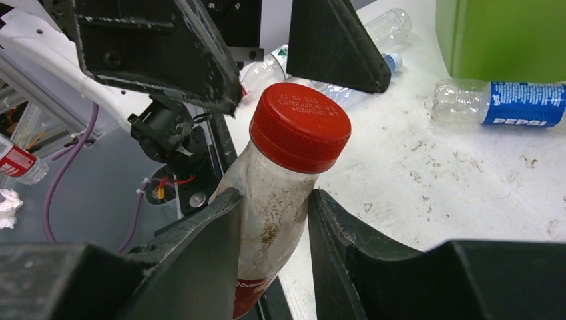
### With the bottle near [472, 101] as the destination, does the red cap near [300, 127] travel closer to the camera or farther from the camera?
farther

### is the dark red label near [17, 163] closer to the camera than the blue label near [527, 103] or farther? one word please
farther

### The blue label near [527, 103] is where the red cap near [300, 127] has to end up. Which way does it move, left or right?
right

### So the gripper opens to 0.08 m. Is the red cap near [300, 127] too wide for it?
Nope

### is the dark red label near [17, 163] left or right of the blue label near [527, 103] in this picture?
left

### Give the horizontal direction the bottle has to move in to be centred in the image.
left

### Tell me whether the dark red label near [17, 163] needs to go down or up in the image to reach the blue label near [527, 103].
up

### Which way in the image, up or down, should the robot move the bottle to put it at the dark red label near [17, 163]?
down

